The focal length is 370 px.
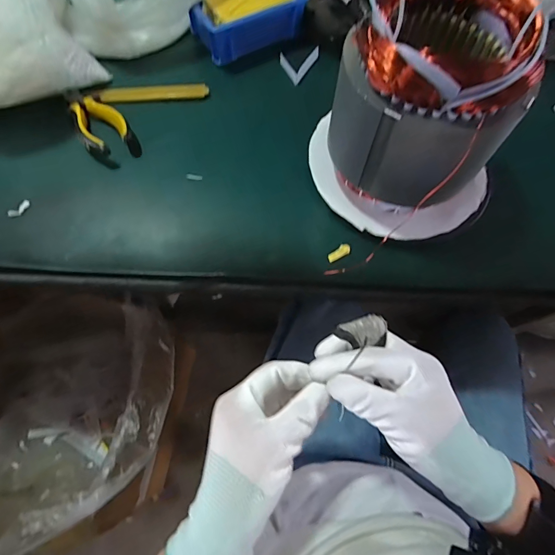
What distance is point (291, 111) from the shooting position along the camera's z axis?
0.45 m

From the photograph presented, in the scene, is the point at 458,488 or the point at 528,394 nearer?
the point at 458,488

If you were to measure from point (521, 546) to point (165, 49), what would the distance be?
2.134 feet

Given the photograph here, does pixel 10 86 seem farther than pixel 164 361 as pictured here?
No

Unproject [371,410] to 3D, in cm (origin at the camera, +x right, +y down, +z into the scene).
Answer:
(6.7, 9.5, 27.6)

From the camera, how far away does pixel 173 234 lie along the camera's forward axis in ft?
1.29

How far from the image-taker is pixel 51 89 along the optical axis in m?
0.43

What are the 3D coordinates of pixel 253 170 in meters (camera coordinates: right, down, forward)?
(-0.027, -0.123, 0.417)

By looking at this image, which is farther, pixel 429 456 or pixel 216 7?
pixel 216 7

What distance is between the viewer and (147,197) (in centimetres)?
40.6

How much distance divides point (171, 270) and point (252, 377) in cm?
14.8

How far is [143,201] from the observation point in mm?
404

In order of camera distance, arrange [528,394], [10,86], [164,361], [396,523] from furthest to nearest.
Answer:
[528,394] → [164,361] → [10,86] → [396,523]

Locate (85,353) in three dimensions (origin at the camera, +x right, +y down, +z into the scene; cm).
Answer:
(-40.7, 15.7, 81.1)

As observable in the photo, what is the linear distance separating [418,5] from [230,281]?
30.3cm

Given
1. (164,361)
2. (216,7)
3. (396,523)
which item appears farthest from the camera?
(164,361)

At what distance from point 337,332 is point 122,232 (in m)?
0.24

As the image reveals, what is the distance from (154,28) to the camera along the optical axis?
46.4 cm

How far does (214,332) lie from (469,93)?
36.51 inches

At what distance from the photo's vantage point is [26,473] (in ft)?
2.29

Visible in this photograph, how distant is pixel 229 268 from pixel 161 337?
0.33 meters

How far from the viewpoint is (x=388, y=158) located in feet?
1.03

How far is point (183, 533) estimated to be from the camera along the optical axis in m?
0.27
